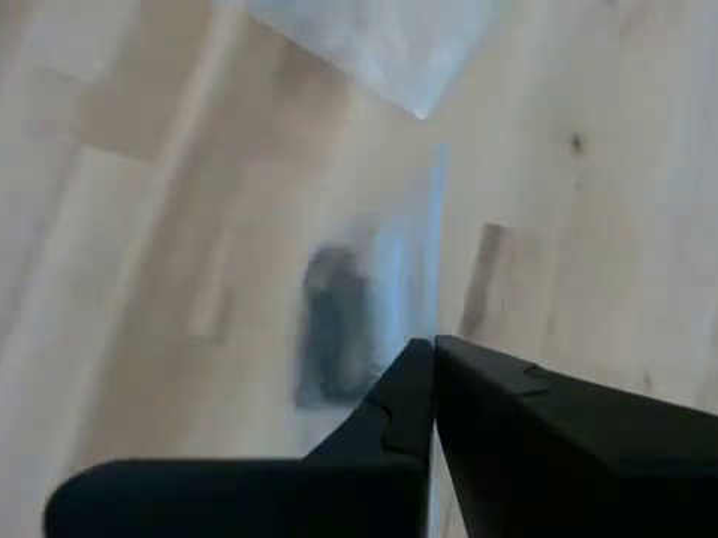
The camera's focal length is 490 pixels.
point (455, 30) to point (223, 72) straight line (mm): 133
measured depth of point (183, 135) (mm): 268
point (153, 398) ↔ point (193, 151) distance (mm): 131
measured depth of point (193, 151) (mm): 267
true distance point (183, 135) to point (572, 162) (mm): 214
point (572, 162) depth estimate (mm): 261
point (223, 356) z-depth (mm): 249
